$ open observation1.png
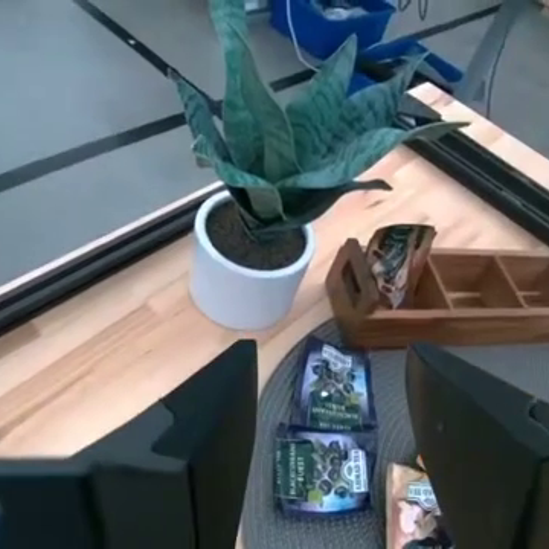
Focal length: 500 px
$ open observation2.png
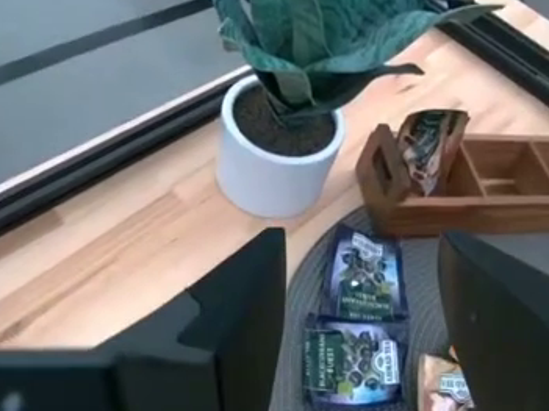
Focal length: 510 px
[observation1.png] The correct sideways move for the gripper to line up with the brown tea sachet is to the right.
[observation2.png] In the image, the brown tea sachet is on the right.
